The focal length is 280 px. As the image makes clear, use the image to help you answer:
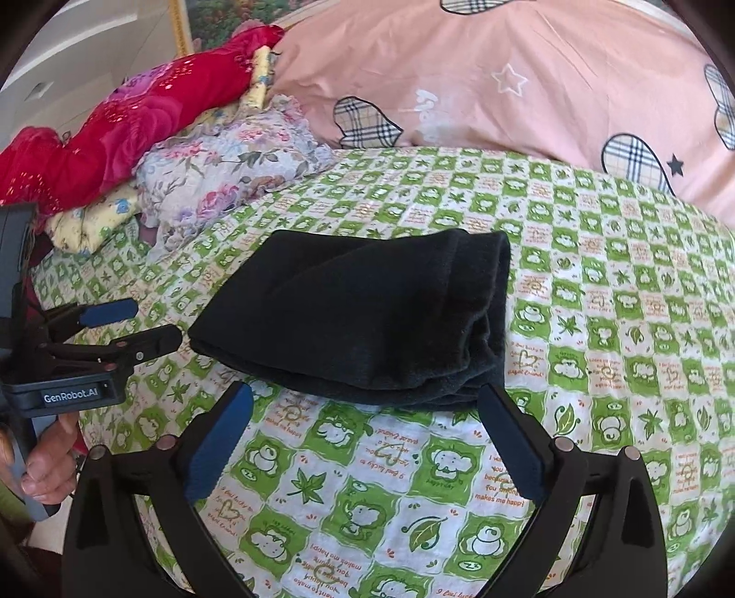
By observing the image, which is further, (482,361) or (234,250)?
(234,250)

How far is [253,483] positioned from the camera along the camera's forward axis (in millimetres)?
159

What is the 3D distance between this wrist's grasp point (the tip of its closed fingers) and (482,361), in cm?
6.4

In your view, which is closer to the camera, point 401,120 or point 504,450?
point 504,450

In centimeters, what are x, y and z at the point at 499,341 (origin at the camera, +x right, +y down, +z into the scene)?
(8.3, 2.3, 15.8)

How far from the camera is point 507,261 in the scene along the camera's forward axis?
182mm

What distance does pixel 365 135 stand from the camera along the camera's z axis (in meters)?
0.525

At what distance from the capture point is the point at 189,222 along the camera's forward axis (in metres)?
0.447

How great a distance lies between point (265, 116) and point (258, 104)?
0.057m

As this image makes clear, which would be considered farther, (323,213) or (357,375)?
(323,213)

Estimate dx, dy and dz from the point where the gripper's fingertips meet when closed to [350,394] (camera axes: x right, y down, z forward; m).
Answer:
(-0.010, 0.021, 0.045)

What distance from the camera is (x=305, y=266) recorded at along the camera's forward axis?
0.241m

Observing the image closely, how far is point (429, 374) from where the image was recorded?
0.151 m

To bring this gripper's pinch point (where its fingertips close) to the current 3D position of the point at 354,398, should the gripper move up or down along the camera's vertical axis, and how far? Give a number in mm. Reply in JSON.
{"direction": "down", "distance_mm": 24}

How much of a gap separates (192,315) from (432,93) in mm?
527

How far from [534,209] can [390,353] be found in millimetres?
310

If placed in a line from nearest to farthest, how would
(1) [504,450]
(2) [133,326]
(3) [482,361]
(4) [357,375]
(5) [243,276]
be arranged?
(1) [504,450] < (3) [482,361] < (4) [357,375] < (5) [243,276] < (2) [133,326]

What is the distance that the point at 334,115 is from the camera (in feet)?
1.796

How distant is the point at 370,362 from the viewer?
6.84 inches

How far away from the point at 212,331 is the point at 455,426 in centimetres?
19.6

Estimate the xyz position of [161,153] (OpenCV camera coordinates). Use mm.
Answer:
(-407, -300, 399)

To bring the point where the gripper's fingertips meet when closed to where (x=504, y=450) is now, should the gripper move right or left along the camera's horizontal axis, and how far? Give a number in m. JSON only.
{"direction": "right", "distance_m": 0.050}

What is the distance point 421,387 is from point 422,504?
7.7cm

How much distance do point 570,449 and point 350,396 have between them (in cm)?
13.5

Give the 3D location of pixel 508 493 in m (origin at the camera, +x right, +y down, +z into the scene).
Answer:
(0.092, 0.120, 0.132)

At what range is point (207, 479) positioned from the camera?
2.57 inches

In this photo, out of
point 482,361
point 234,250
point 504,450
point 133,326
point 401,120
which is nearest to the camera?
point 504,450
